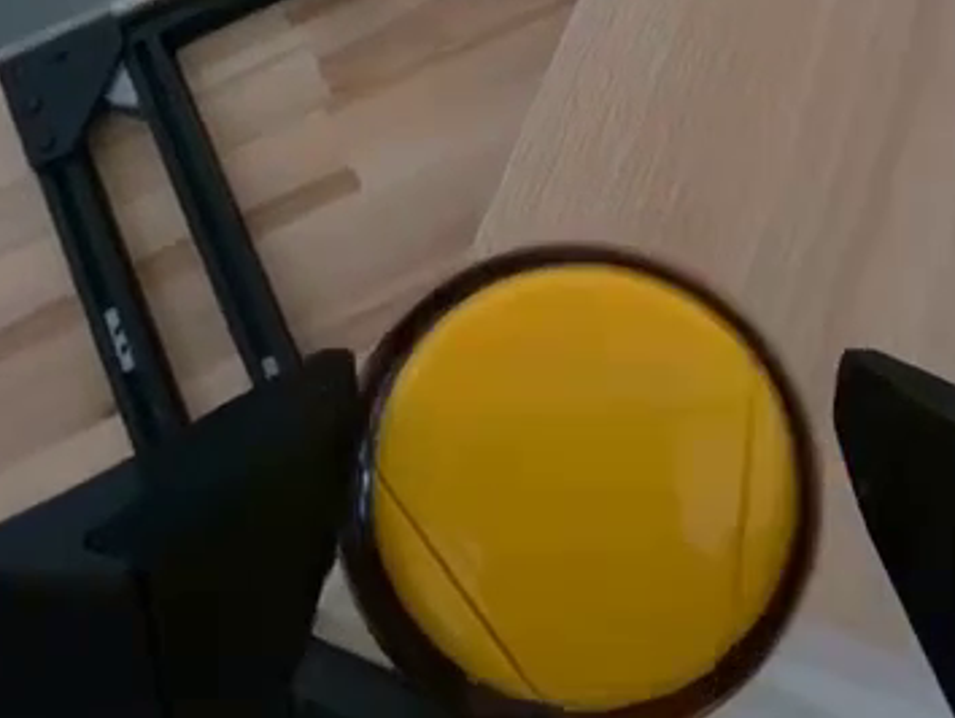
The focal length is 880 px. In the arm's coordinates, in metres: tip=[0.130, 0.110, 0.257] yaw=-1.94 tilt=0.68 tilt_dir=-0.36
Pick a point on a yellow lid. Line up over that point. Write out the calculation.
Yellow lid: at (589, 479)
Where the gripper would land: (606, 395)
Error right in the picture ≈ -0.003 m
Error up in the picture ≈ -0.011 m
Picture right, in the arm's axes = (cos(yaw), sin(yaw)) = (cos(-1.94), sin(-1.94)) = (-0.361, -0.933)
Picture up, in the arm's axes = (-sin(yaw), cos(yaw)) = (0.933, -0.361)
Move = error right · picture right + error up · picture up = -0.003 · (-0.361, -0.933) + (-0.011) · (0.933, -0.361) = (-0.009, 0.007) m
New position = tip + move = (0.130, 0.110) + (-0.009, 0.007) = (0.121, 0.117) m
Distance to move = √((-0.009)² + 0.007²) = 0.011 m
Lined up before the move (within 0.02 m)? 0.011 < 0.02, so yes
